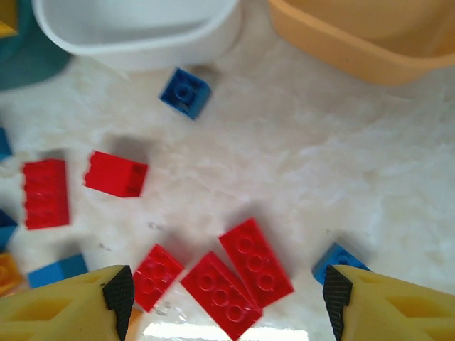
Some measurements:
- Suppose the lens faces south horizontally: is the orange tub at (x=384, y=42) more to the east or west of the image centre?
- West
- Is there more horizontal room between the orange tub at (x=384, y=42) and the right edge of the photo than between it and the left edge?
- No
